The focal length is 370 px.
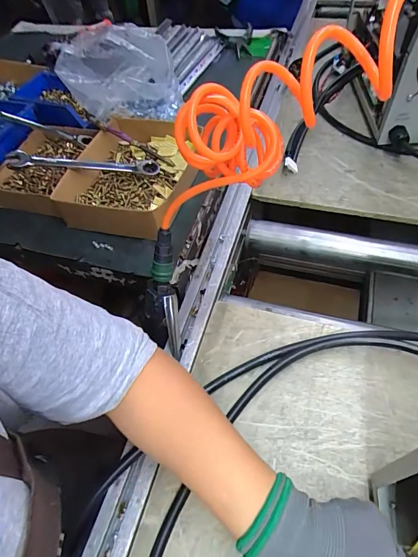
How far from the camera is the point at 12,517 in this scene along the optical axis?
0.750ft

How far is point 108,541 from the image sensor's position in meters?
0.350

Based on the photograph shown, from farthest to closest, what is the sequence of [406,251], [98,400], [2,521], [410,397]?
[406,251] → [410,397] → [98,400] → [2,521]

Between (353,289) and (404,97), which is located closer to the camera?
(404,97)

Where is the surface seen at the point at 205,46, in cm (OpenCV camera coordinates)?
(-0.9, -54.2, 85.5)

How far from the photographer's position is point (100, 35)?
1.814ft

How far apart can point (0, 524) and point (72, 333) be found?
0.404ft

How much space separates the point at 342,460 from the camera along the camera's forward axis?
1.194 ft

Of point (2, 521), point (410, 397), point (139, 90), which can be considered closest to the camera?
point (2, 521)

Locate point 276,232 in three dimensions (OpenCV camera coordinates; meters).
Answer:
(0.104, -0.072, 0.569)

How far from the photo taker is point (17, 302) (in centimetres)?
25.1

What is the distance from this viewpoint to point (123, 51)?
0.567 m

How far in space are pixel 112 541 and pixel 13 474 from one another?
0.549ft

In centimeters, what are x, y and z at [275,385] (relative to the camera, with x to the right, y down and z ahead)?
(7.5, 12.1, 41.4)

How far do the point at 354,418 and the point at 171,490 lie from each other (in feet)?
0.663

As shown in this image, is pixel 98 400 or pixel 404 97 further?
pixel 404 97

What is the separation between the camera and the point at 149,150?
598 mm

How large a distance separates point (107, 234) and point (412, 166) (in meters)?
0.504

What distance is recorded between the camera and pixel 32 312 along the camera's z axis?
0.844 ft

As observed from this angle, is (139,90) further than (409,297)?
No

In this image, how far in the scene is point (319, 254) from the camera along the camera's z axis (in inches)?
21.95

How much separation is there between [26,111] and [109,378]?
554mm

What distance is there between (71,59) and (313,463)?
0.658m
